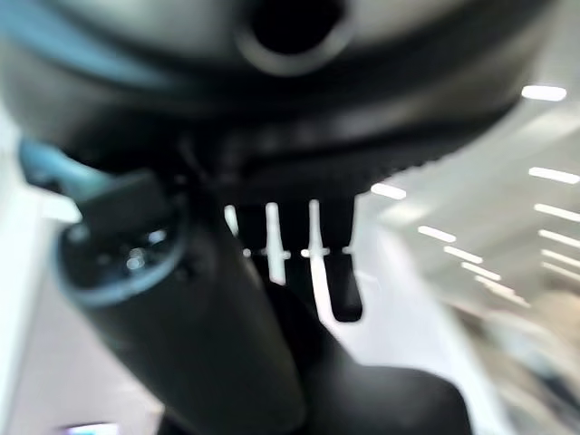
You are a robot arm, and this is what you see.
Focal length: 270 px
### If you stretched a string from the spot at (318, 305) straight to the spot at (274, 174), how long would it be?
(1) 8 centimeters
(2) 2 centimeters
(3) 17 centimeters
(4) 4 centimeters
1

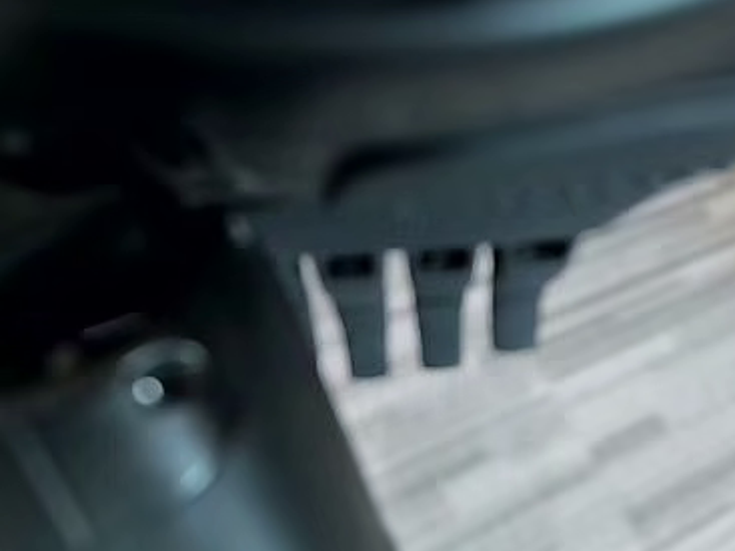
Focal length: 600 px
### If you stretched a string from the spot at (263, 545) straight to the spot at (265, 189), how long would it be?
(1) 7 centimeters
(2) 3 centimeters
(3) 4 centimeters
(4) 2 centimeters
3

